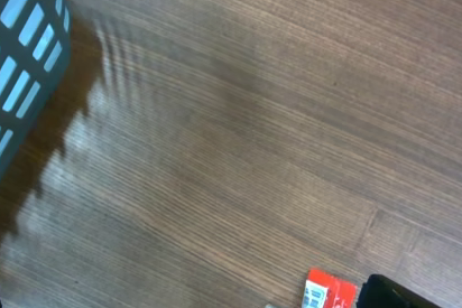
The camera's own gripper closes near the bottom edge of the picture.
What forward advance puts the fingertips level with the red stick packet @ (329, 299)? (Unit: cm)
12.8 cm.
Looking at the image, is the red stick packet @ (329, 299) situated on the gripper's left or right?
Right.
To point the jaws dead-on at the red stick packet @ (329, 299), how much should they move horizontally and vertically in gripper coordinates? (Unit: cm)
Right 11.0 cm and down 13.4 cm.
